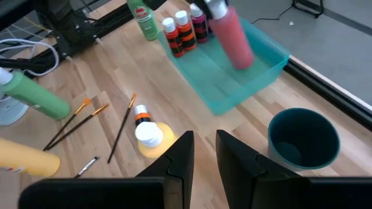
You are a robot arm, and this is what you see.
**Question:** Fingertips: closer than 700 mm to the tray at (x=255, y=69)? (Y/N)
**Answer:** Y.

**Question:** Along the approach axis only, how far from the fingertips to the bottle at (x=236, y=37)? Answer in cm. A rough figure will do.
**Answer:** Roughly 27 cm ahead of the tips.

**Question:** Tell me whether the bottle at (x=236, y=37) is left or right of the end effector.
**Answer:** Looks like right.

